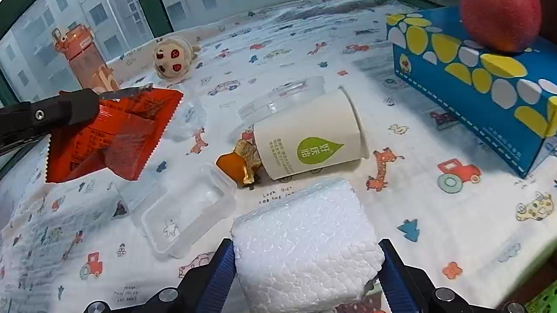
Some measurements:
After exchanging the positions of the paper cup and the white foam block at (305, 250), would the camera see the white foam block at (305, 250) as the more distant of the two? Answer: Yes.
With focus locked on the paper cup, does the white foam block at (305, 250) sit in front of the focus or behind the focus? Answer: In front of the focus.
